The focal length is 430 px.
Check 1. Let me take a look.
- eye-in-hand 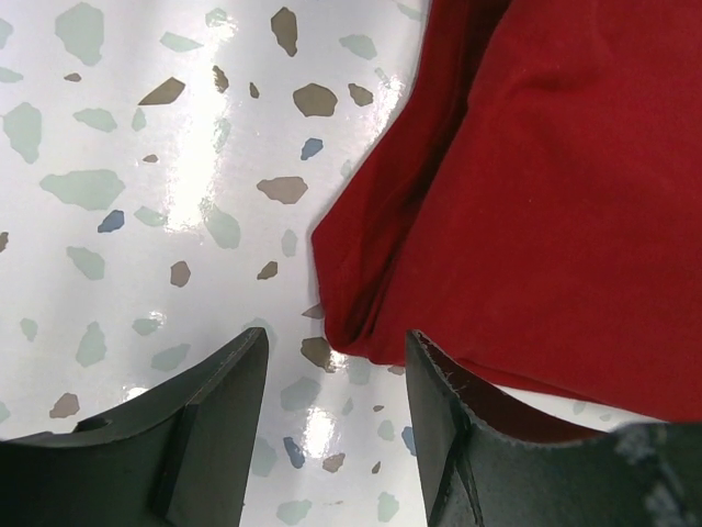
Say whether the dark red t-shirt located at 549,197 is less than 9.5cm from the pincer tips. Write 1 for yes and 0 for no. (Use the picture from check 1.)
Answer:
0
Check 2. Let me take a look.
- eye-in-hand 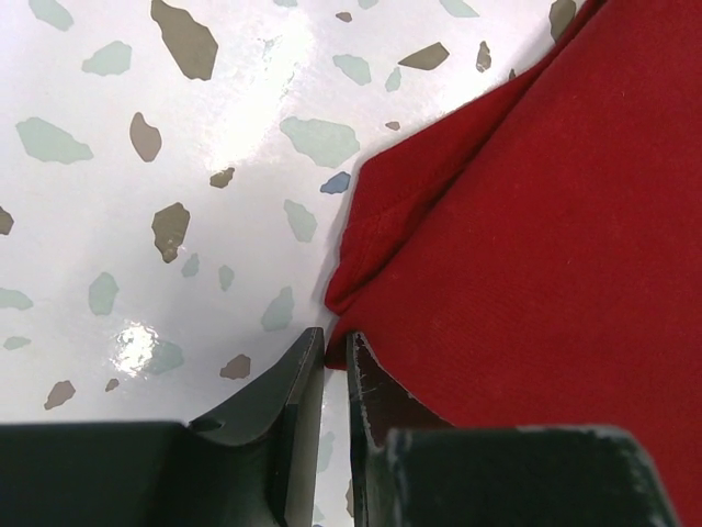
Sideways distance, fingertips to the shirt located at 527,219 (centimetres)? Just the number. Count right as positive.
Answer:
7.1
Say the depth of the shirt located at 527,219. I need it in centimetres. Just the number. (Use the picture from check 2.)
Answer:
15.8
